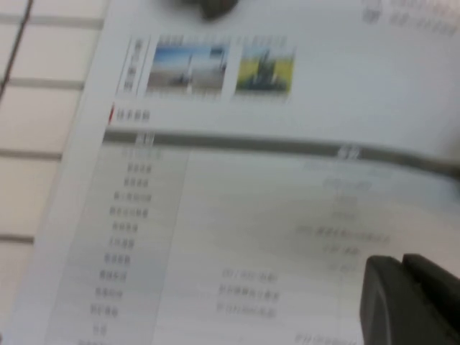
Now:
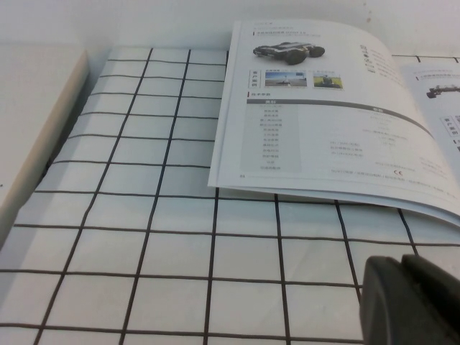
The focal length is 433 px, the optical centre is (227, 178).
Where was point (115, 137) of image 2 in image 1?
out of view
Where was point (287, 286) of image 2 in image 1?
out of view
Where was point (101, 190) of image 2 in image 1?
out of view
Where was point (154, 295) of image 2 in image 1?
out of view
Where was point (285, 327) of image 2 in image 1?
out of view
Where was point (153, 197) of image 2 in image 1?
out of view
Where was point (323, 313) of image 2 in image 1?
out of view
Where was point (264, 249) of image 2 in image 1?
out of view
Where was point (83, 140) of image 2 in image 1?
out of view
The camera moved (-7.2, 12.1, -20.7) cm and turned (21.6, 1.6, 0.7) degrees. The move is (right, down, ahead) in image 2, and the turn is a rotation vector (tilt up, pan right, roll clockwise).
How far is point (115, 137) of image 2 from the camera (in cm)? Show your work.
Same point in image 1: out of view, so can't triangulate
Depth ≈ 40.5 cm
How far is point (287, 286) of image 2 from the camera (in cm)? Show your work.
Same point in image 1: out of view, so can't triangulate
Depth ≈ 29.0 cm
